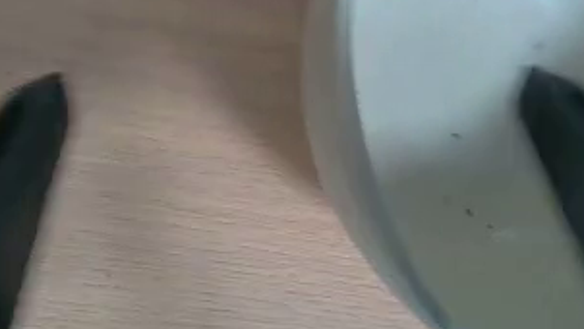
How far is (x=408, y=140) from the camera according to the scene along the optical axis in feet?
0.560

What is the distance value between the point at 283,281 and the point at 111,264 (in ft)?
0.138

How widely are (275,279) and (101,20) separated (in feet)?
0.246

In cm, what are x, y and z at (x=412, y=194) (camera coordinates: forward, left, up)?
(16.7, -3.1, -0.8)

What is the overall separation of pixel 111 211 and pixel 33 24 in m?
0.046

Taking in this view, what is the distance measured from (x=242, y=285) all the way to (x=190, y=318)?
1.5cm

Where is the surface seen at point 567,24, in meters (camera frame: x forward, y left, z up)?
(0.183, -0.079, 0.040)

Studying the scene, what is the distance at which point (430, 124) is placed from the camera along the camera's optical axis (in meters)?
0.174

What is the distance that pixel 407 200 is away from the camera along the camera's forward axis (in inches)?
6.54

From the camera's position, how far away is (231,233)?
0.503 ft

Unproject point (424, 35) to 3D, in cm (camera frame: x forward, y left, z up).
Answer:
(17.2, -3.6, 3.5)

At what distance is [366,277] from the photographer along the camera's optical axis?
16.8 centimetres

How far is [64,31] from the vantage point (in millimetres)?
141

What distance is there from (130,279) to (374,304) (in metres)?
0.063

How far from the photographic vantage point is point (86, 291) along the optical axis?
13.9 cm

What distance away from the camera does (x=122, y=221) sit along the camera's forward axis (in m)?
0.143

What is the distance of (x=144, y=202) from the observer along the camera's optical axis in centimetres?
14.5

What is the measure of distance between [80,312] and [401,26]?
0.351 feet
